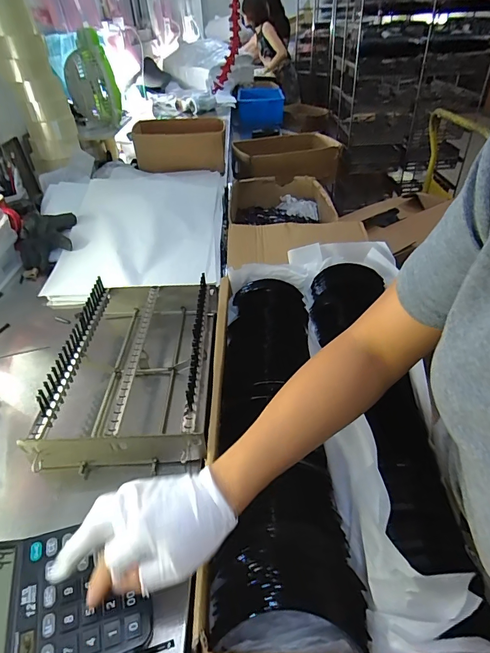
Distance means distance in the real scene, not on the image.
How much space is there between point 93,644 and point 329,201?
1112 millimetres

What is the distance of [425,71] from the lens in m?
2.031

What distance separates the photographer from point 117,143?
1.448m

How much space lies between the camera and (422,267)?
0.293 m

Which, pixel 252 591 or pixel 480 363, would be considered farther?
pixel 252 591

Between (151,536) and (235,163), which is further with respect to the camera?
(235,163)

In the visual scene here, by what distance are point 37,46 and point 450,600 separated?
122.4cm

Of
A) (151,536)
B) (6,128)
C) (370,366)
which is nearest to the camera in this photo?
(151,536)

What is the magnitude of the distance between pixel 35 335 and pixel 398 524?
2.208 ft

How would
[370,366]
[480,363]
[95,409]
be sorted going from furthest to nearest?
1. [95,409]
2. [370,366]
3. [480,363]

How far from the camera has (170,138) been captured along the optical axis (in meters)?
1.164

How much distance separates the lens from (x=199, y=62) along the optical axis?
2408 mm

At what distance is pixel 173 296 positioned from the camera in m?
0.668

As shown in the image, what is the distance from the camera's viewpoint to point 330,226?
858mm

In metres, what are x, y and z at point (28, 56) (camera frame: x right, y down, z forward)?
(-0.505, -0.630, 0.877)

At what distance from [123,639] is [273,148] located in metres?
1.639

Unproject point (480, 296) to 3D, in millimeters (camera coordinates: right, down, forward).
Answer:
(151, -20, 241)

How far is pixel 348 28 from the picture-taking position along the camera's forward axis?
202.4 centimetres

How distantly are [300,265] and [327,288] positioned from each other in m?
0.090

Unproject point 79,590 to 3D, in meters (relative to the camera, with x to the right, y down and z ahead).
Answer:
(-0.150, 0.240, 0.341)

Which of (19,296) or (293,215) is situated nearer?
(19,296)

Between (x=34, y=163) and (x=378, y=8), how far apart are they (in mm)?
1805

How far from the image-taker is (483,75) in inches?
79.07
